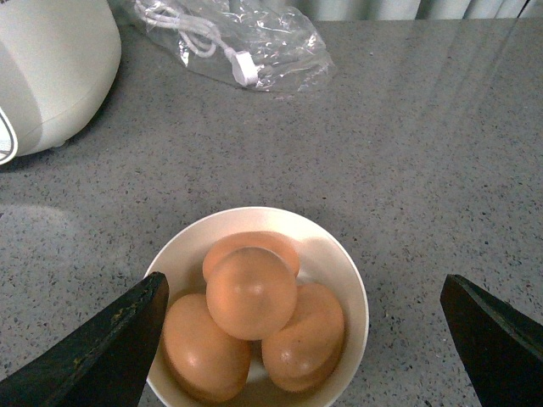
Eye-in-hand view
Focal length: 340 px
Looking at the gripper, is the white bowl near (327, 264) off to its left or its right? Right.
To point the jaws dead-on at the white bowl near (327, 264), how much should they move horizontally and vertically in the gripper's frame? Right 24mm / down 57mm.
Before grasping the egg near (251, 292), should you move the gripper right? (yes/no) No.
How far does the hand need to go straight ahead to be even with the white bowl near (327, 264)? 78mm.
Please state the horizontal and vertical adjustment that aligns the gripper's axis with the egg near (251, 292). Left 17mm / down 31mm.
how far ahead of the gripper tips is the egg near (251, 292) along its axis 28mm.
